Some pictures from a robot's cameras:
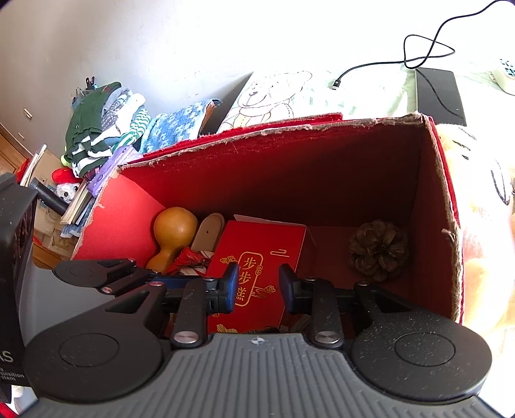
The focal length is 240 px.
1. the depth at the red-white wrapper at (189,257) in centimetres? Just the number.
22.5
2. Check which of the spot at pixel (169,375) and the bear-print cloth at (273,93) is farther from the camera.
bear-print cloth at (273,93)
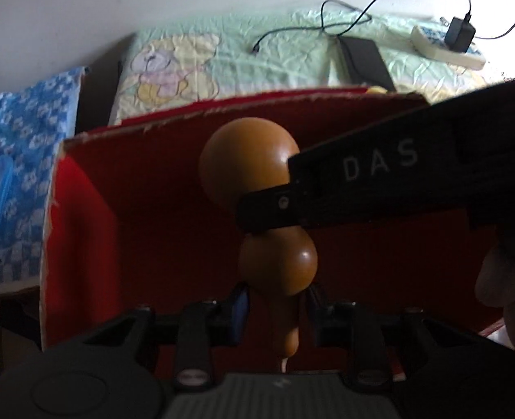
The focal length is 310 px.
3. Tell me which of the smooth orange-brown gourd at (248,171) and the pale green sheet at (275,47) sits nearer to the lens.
smooth orange-brown gourd
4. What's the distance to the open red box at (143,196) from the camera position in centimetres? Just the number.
25.8
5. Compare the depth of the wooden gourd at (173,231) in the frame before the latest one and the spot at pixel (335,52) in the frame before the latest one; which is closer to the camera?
wooden gourd at (173,231) in the frame before the latest one
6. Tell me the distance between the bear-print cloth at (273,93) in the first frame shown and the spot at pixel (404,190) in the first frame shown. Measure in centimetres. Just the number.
34.4
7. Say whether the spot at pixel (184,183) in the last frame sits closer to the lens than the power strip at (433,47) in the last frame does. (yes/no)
Yes.
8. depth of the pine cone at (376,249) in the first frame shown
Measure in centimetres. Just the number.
16.3
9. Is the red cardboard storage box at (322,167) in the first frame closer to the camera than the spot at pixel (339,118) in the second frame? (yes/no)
Yes.
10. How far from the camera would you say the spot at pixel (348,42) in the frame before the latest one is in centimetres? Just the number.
39.7
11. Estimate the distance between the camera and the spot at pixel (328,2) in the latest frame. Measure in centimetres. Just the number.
51.4
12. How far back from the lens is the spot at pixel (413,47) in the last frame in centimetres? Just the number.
48.2
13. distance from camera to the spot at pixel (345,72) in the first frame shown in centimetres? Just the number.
36.2
